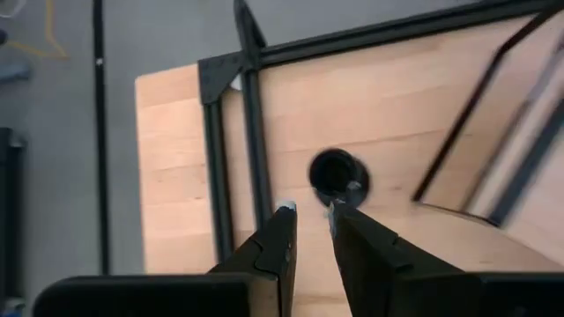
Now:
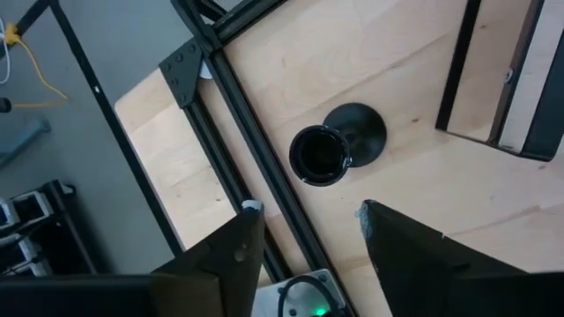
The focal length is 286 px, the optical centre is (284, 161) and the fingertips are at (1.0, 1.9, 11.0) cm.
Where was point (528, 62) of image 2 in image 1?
[494, 165]
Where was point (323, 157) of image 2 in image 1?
[331, 180]
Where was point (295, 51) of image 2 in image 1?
[318, 97]
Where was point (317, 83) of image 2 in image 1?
[326, 129]
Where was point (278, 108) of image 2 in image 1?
[284, 137]
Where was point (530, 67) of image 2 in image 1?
[494, 169]
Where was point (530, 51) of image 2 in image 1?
[498, 159]
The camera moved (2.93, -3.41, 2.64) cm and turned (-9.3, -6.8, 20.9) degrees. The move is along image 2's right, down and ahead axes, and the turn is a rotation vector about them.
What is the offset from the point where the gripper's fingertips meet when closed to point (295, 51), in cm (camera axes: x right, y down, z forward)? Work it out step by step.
In image 1: (318, 97)
Lens distortion: small
With the camera's turn undone = (318, 97) rotated by (9.3, 6.8, -20.9) degrees = (319, 30)
Shift in x = 319 − 295 = 24 px
Pixels from centre = 319 − 284 = 35 px
Depth = (focal length × move right − pixels from centre × move ahead) ÷ shift = (286 × 2.93 − 35 × 2.64) ÷ 24 = (837.98 − 92.4) ÷ 24 = 745.58 ÷ 24 = 31.1 cm
Right of the camera = (x − centre x) × depth ÷ focal length = (295 − 284) × 31.1 ÷ 286 = 1.2 cm
Down from the camera = (y − centre y) × depth ÷ focal length = (51 − 161) × 31.1 ÷ 286 = -12.0 cm
Offset = (right, down, depth) − fingertips = (1.2, -12.0, 31.1) − (1.0, 1.9, 11.0) = (0.2, -13.9, 20.1) cm
If I closed now, would that point be between the fingertips? no
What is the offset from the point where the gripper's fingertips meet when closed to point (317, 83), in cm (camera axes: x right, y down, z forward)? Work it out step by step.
In image 1: (326, 129)
Lens distortion: small
With the camera's turn undone = (326, 129) rotated by (9.3, 6.8, -20.9) degrees = (339, 60)
Shift in y = 60 − 83 = -23 px
Pixels from centre = 60 − 161 = -101 px
Depth = (focal length × move down − pixels from centre × move ahead) ÷ shift = (286 × (-3.41) − (-101) × 2.64) ÷ (-23) = (-975.26 − (-266.64)) ÷ (-23) = -708.62 ÷ (-23) = 30.8 cm
Right of the camera = (x − centre x) × depth ÷ focal length = (317 − 284) × 30.8 ÷ 286 = 3.6 cm
Down from the camera = (y − centre y) × depth ÷ focal length = (83 − 161) × 30.8 ÷ 286 = -8.4 cm
Offset = (right, down, depth) − fingertips = (3.6, -8.4, 30.8) − (1.0, 1.9, 11.0) = (2.6, -10.3, 19.8) cm
If I closed now, would that point be between the fingertips? no
